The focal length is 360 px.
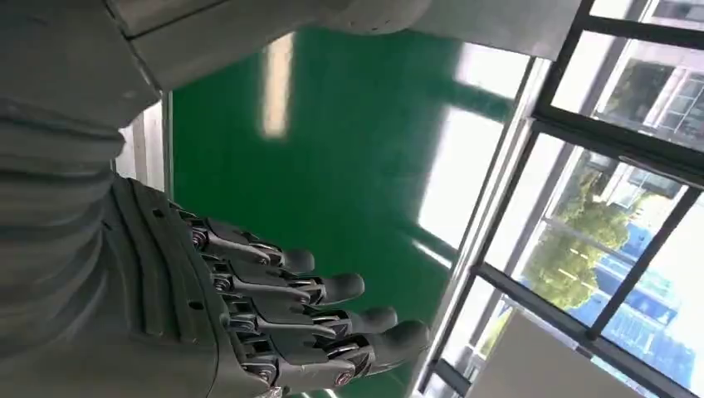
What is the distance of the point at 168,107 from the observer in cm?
32.8

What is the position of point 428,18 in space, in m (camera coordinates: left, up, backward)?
(-0.091, 0.220, -0.428)

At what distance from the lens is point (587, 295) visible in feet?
7.741

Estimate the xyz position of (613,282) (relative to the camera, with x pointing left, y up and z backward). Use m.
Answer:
(-1.651, -0.513, -2.252)

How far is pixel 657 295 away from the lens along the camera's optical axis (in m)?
2.125

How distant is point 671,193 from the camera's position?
2.021m

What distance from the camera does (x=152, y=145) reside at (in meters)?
0.335

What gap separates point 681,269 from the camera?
203.8 cm

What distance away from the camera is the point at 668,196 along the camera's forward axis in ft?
6.649

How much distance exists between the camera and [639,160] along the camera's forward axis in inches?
82.27

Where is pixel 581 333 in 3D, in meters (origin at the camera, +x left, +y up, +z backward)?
(-1.507, -0.871, -2.339)

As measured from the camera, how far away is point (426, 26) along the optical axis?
43.6 centimetres
